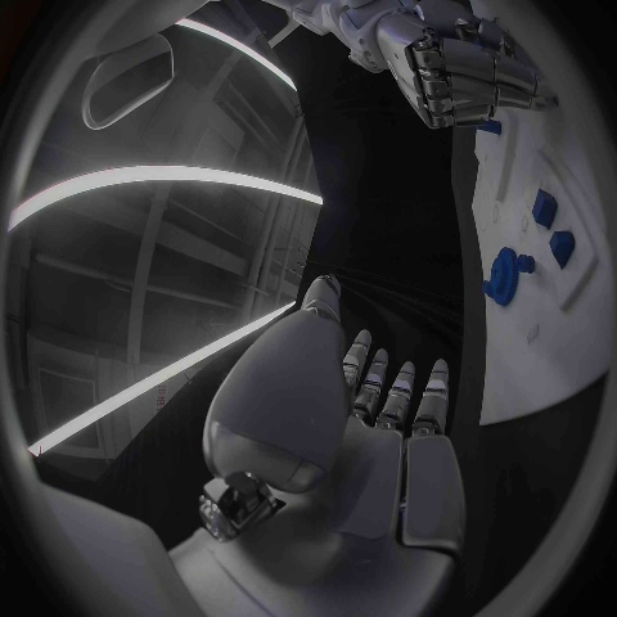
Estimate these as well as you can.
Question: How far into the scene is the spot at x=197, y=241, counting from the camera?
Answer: 179 cm

